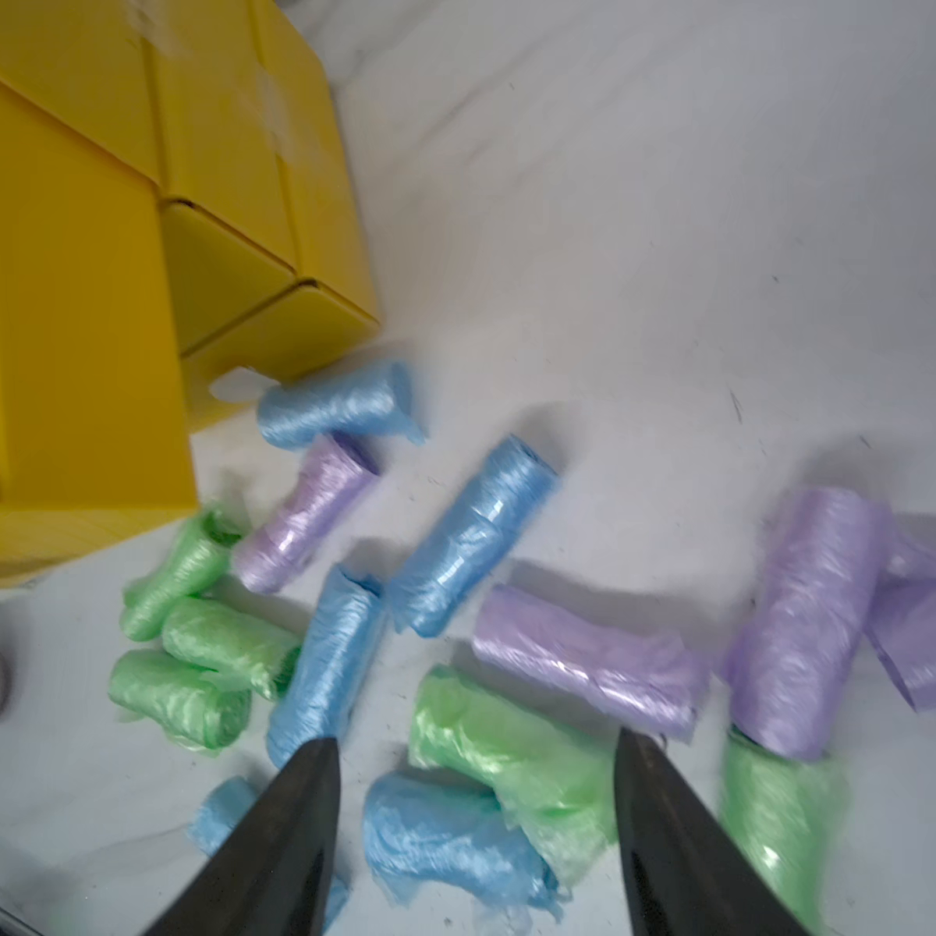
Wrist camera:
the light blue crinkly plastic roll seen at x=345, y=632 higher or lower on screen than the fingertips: higher
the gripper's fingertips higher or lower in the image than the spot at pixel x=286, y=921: higher
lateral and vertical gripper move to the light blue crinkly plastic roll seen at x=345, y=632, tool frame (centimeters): left by 7, then down by 12
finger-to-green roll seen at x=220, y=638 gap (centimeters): 29
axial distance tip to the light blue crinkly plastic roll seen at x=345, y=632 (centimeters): 16
